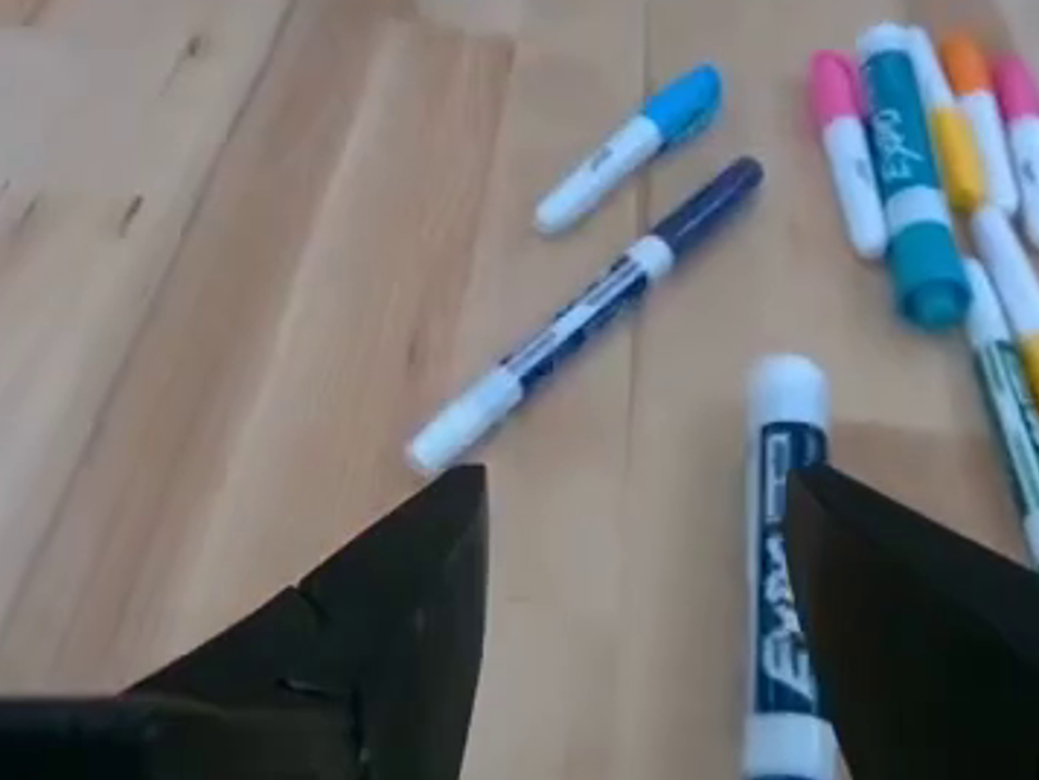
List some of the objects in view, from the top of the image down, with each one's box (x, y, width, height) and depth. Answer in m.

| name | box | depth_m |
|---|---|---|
| blue marker | [859, 23, 110, 309] | 0.247 |
| yellow marker | [908, 26, 79, 186] | 0.278 |
| orange marker | [940, 32, 79, 183] | 0.313 |
| pink marker | [809, 49, 79, 210] | 0.296 |
| blue marker | [536, 64, 186, 172] | 0.283 |
| blue marker | [407, 157, 356, 317] | 0.221 |

